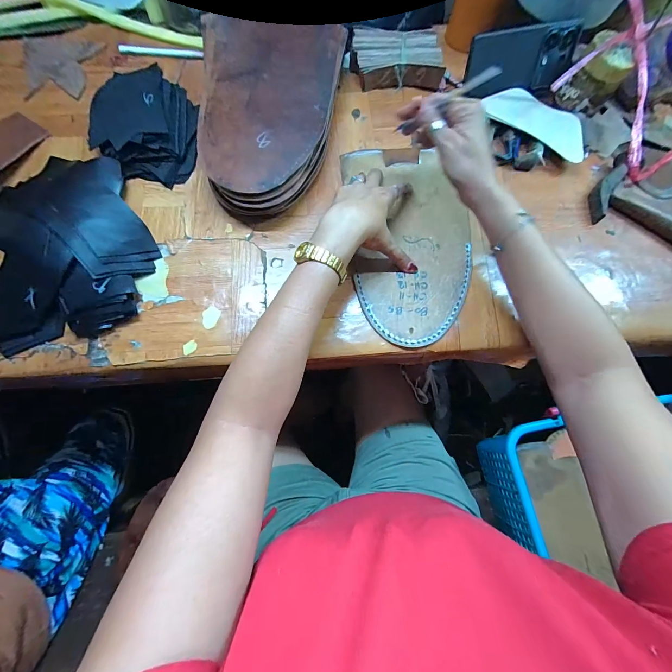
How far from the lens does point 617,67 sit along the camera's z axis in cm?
42.7

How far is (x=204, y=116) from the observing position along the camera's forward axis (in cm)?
41.5

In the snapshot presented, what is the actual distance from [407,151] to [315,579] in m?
0.517

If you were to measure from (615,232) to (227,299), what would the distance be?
0.526 metres

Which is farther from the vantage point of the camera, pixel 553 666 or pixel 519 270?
pixel 519 270

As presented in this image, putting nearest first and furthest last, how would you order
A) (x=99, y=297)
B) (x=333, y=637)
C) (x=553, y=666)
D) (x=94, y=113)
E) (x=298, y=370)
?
1. (x=553, y=666)
2. (x=333, y=637)
3. (x=298, y=370)
4. (x=99, y=297)
5. (x=94, y=113)

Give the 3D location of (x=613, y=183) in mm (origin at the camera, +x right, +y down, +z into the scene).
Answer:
(380, -208, 428)

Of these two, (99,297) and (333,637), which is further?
(99,297)

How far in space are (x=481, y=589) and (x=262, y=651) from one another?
14.1 centimetres

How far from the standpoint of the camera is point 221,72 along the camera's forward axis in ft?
1.417

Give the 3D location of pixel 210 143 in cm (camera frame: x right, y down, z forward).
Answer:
(-16.1, -24.7, 39.9)

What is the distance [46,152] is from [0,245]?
15.5 centimetres

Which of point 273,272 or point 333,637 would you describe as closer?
point 333,637

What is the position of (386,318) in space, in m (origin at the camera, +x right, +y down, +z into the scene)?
(0.062, -0.021, 0.387)

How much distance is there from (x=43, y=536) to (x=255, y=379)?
539 millimetres

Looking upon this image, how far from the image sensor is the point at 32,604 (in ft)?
1.556

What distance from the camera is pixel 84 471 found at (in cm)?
57.3

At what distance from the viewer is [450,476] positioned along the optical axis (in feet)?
1.626

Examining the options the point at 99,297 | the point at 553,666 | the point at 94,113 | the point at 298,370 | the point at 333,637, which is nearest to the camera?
the point at 553,666

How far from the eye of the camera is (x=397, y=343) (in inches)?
14.97

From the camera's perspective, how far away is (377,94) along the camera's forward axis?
1.624 feet

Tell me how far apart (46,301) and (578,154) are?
2.382ft

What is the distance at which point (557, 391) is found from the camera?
0.321 meters
